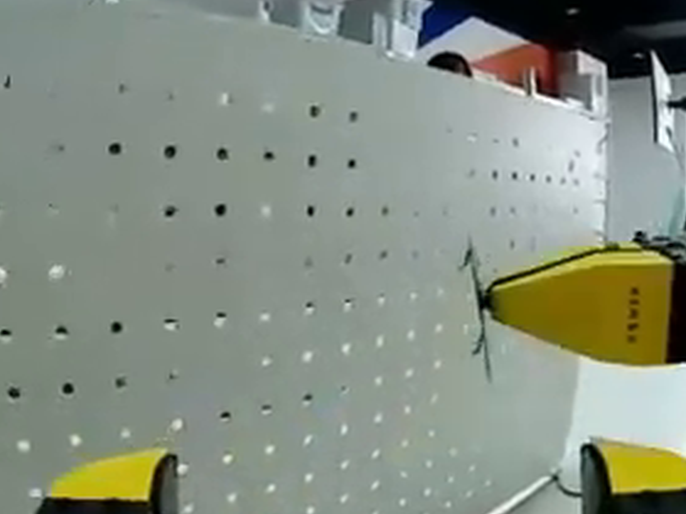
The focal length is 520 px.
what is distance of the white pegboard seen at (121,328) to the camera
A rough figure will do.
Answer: 22 centimetres.
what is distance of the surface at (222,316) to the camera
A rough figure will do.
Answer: 25 centimetres.
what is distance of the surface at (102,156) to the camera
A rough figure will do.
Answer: 20 centimetres.
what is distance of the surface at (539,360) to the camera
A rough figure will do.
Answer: 43 centimetres.
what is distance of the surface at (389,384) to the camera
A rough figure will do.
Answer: 32 centimetres.
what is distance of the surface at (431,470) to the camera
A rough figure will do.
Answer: 36 centimetres.
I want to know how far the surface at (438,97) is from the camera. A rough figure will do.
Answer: 31 centimetres.
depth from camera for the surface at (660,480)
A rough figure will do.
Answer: 8 centimetres.
